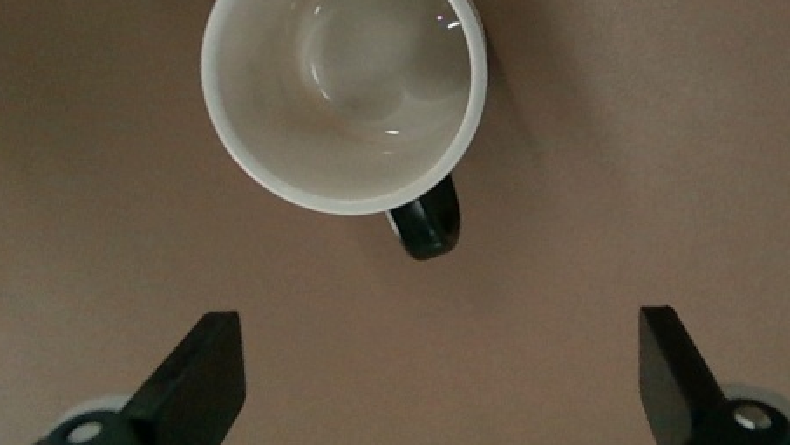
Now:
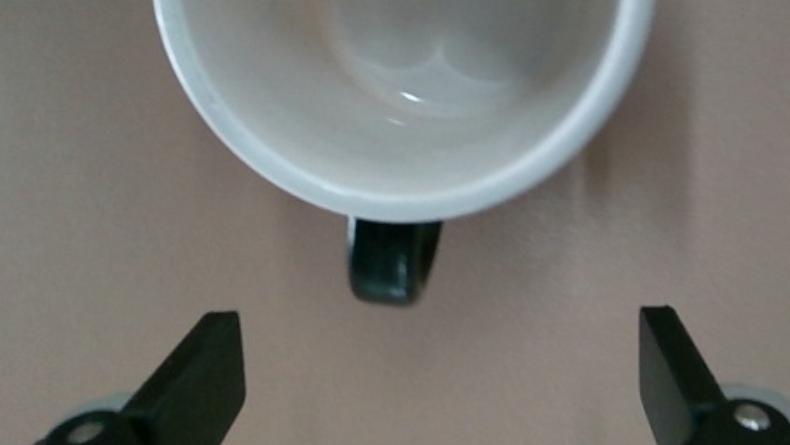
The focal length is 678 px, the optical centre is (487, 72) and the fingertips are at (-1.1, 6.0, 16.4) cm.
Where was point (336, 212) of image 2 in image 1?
[377, 212]
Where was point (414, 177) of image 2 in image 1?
[410, 174]
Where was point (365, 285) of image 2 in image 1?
[418, 250]
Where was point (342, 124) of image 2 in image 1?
[360, 167]
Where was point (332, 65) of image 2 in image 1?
[341, 135]
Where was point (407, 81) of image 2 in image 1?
[392, 122]
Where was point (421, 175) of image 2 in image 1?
[413, 172]
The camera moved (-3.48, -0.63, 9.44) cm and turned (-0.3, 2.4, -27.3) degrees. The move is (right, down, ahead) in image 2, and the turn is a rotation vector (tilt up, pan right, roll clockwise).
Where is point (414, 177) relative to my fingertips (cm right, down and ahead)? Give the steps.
In image 1: (410, 174)
Lens distortion: small
Without the rotation = (410, 174) rotated by (0.3, -2.4, 27.3) degrees = (344, 118)
Disparity in x = 344 - 414 = -70 px
Pixels from centre = 344 - 487 = -143 px
Depth = (focal length * move right - pixels from centre * move ahead) / disparity = (678 * (-3.48) - (-143) * 9.44) / (-70) = (-2359.44 - (-1349.92)) / (-70) = -1009.52 / (-70) = 14.4 cm
Right of the camera = (x - centre x) * depth / focal length = (414 - 487) * 14.4 / 678 = -1.6 cm
Down from the camera = (y - centre y) * depth / focal length = (177 - 72) * 14.4 / 678 = 2.2 cm
Offset = (right, down, depth) - fingertips = (-1.6, 2.2, 14.4) - (-1.1, 6.0, 16.4) = (-0.5, -3.8, -2.0) cm
Is that point where the fingertips would close? no
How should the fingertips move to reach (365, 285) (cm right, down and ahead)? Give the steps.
In image 1: (418, 250)
Lens distortion: small
Without the rotation = (418, 250) rotated by (0.3, -2.4, 27.3) degrees = (317, 189)
Disparity in y = 189 - 285 = -96 px
Pixels from centre = 189 - 72 = 117 px
Depth = (focal length * move down - pixels from centre * move ahead) / disparity = (678 * (-0.63) - 117 * 9.44) / (-96) = (-427.14 - 1104.48) / (-96) = -1531.62 / (-96) = 16.0 cm
Right of the camera = (x - centre x) * depth / focal length = (365 - 487) * 16.0 / 678 = -2.9 cm
Down from the camera = (y - centre y) * depth / focal length = (285 - 72) * 16.0 / 678 = 5.0 cm
Offset = (right, down, depth) - fingertips = (-2.9, 5.0, 16.0) - (-1.1, 6.0, 16.4) = (-1.8, -1.0, -0.4) cm
Is that point where the fingertips would close? maybe
